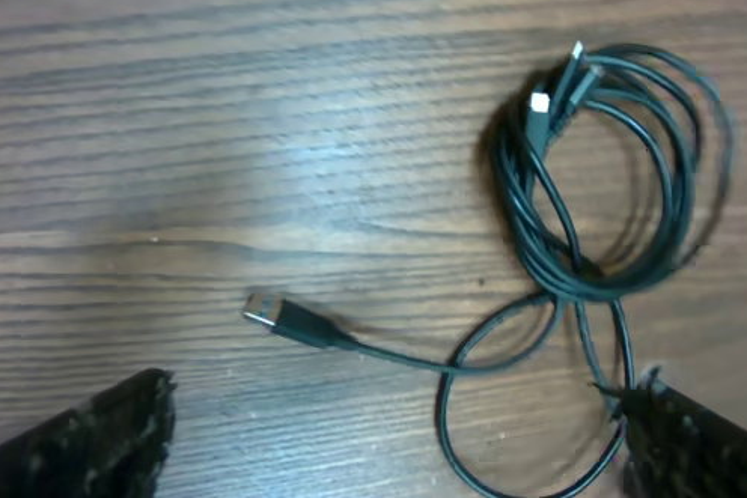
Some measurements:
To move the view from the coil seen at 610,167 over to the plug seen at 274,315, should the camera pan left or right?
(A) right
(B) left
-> (B)
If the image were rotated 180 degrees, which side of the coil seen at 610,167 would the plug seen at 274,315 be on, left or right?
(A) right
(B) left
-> (A)
